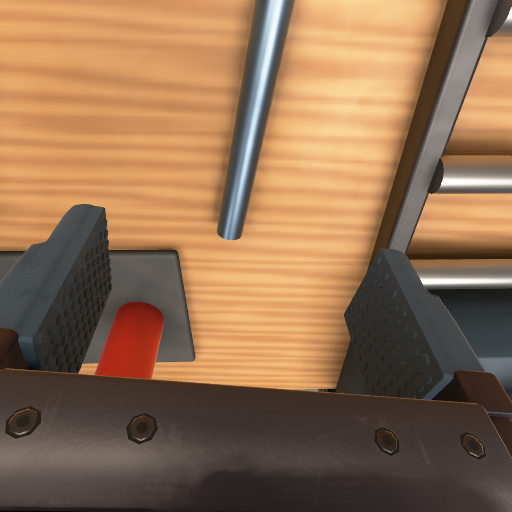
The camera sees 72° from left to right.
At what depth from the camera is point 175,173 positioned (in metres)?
0.222

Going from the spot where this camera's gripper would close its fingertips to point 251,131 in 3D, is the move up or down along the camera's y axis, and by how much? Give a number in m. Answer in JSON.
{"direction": "up", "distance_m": 0.072}

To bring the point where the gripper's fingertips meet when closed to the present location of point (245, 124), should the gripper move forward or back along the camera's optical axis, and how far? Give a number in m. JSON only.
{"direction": "forward", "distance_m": 0.056}

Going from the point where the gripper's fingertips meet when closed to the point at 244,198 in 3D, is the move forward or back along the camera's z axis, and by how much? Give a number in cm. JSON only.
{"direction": "forward", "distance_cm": 8.5}

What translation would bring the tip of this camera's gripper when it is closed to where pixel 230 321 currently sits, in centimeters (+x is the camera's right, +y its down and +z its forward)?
(-1.8, 5.5, 18.7)

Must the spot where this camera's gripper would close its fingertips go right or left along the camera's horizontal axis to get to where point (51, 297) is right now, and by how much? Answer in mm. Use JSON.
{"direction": "left", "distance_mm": 42}

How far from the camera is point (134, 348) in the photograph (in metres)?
0.254

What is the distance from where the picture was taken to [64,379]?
60mm

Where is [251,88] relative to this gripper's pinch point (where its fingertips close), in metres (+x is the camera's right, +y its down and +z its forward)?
(0.003, -0.089, 0.044)

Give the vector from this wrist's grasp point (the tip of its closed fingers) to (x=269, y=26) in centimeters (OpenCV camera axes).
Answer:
(1.1, -10.9, 2.7)

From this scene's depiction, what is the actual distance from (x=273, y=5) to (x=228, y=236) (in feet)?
0.422

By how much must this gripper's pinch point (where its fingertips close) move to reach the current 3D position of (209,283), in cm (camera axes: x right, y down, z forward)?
(-3.3, 1.8, 15.5)

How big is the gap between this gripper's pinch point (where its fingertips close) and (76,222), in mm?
57

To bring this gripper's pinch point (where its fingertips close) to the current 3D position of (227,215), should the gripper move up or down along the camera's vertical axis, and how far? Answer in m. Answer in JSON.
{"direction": "up", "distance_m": 0.031}

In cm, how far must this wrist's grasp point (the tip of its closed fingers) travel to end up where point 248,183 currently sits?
9.3

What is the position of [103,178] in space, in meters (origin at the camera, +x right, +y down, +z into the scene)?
(-0.097, -0.050, 0.223)

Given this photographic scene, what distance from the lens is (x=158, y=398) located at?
0.061 metres

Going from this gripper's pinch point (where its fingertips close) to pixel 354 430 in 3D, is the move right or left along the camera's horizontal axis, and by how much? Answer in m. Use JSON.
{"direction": "right", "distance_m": 0.023}

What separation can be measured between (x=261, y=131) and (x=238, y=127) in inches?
0.50
